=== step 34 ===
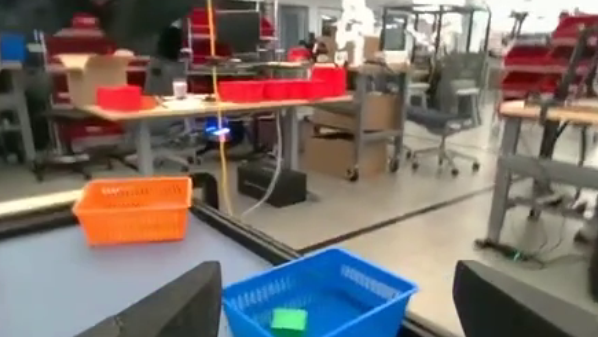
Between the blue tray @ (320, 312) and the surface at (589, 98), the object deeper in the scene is the surface at (589, 98).
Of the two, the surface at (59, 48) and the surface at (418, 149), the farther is the surface at (418, 149).
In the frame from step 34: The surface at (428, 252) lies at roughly 2.52 m from the camera.
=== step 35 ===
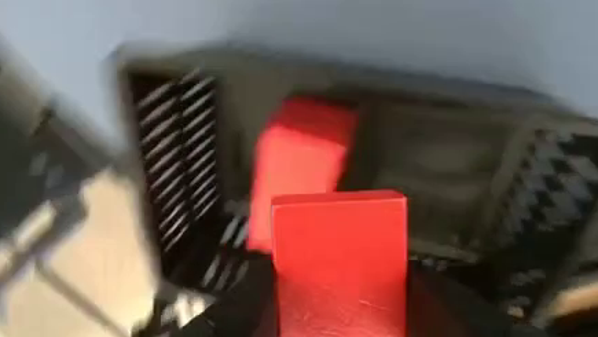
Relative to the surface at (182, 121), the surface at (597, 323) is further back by 0.03 m.
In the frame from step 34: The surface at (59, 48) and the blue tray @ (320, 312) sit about 3.68 m from each other.
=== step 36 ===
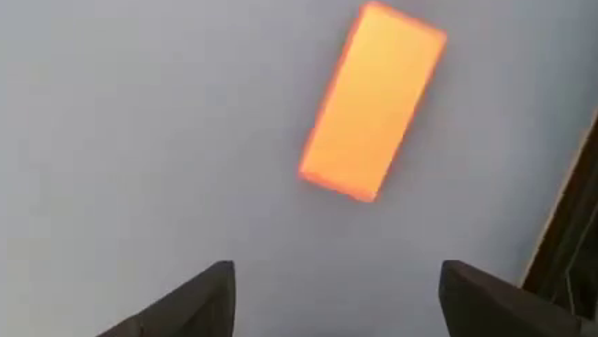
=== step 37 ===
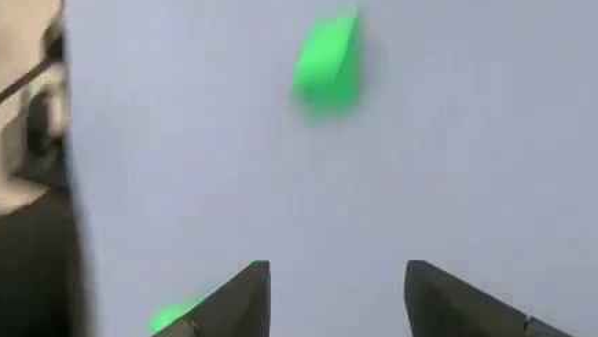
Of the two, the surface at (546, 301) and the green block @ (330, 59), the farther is the green block @ (330, 59).
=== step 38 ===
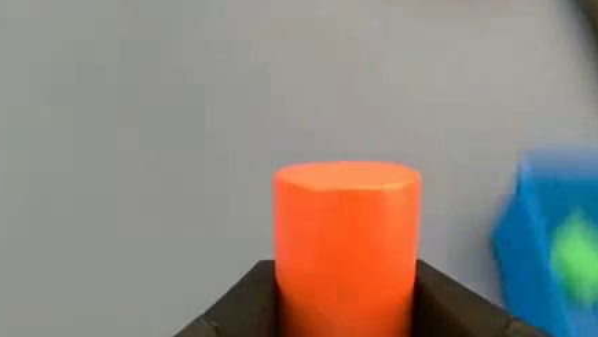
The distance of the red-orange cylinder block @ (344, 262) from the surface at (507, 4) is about 0.36 m.
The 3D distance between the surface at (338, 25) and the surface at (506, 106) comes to 0.13 m.
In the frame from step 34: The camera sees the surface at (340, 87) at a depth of 3.26 m.
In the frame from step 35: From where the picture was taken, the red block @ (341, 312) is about 0.09 m away.
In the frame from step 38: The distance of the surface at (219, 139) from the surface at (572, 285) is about 0.21 m.
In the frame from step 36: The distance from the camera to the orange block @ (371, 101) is 0.15 m.
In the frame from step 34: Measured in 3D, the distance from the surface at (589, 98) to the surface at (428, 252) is 1.27 m.
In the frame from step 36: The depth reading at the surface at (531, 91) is 0.17 m.
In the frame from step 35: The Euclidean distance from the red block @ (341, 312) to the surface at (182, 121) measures 0.11 m.
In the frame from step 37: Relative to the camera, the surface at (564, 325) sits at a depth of 0.17 m.
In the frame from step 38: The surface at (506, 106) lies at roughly 0.31 m from the camera.
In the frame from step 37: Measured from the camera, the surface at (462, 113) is 0.22 m away.
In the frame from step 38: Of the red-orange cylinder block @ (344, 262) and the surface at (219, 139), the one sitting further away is the surface at (219, 139).
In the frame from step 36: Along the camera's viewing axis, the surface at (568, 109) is 0.17 m out.
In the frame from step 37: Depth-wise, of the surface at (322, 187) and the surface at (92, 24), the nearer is the surface at (322, 187).
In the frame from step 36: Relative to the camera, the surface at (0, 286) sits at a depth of 0.18 m.
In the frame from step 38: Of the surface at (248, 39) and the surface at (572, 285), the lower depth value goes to the surface at (572, 285).
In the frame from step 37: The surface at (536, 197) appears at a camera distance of 0.19 m.
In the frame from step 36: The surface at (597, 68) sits 0.17 m from the camera.
